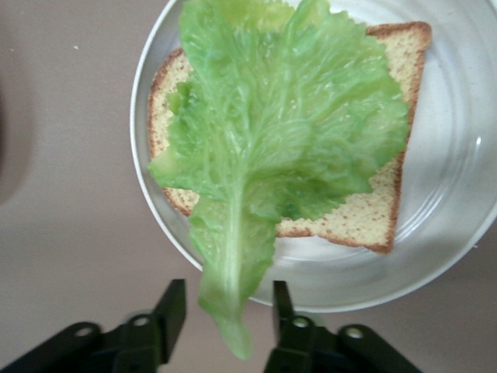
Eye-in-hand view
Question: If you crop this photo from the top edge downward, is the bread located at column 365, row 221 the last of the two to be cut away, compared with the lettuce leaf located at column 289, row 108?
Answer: Yes.

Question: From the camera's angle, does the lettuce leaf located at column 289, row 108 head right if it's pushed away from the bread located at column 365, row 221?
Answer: No.

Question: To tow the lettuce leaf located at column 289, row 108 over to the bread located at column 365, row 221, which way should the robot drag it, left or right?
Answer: Right.

